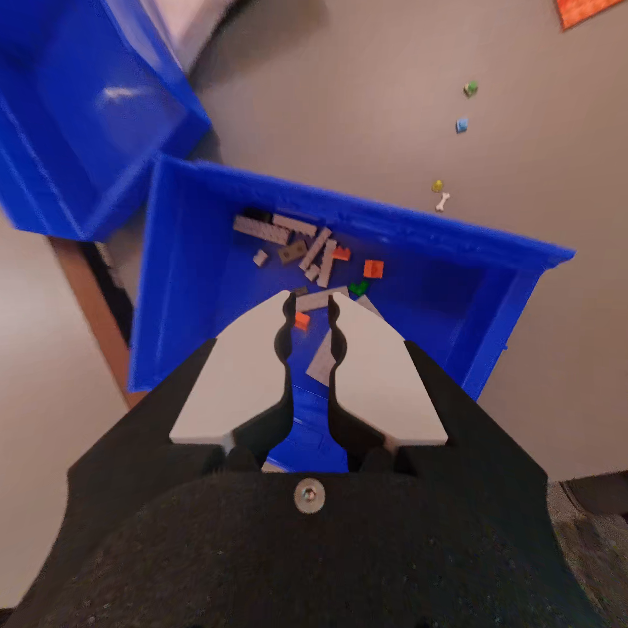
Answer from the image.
camera-nearest of the spot at pixel [186, 185] and the blue parts bin at [190, 282] ... The spot at pixel [186, 185].
far object the spot at pixel [8, 428] vs the spot at pixel [434, 434] ... The spot at pixel [8, 428].
extra camera distance the spot at pixel [570, 22] compared to the spot at pixel [279, 319] ... 10 centimeters.
distance from camera to the spot at pixel [289, 29] ... 26 centimeters.
the spot at pixel [8, 428] → the blue parts bin at [190, 282] length ... 39 centimeters.
the spot at pixel [448, 320] camera distance ... 26 centimeters.
distance the spot at pixel [289, 29] to the spot at pixel [186, 185] ... 19 centimeters.
